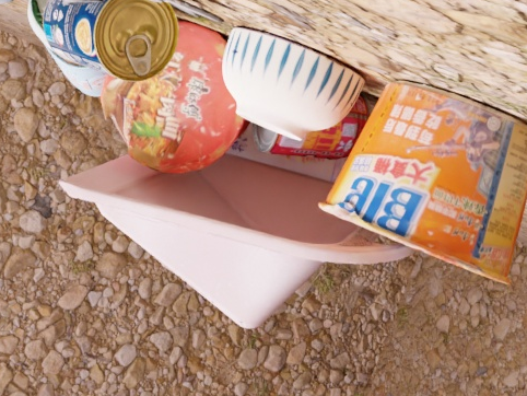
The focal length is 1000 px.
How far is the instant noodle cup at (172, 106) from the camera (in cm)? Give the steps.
Edge pixels: (117, 131), (225, 40)
True size ≈ 13.4 cm
Size in the image = √((225 − 117)² + (131 − 40)²) = 141 px
Depth = focal length × true size ÷ size in the image = 1000 × 13.4 ÷ 141 = 95.0 cm
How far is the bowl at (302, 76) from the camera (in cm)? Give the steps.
Edge pixels: (223, 52), (354, 106)
True size ≈ 11.5 cm
Size in the image = √((354 − 223)² + (106 − 52)²) = 142 px
Depth = focal length × true size ÷ size in the image = 1000 × 11.5 ÷ 142 = 81.0 cm
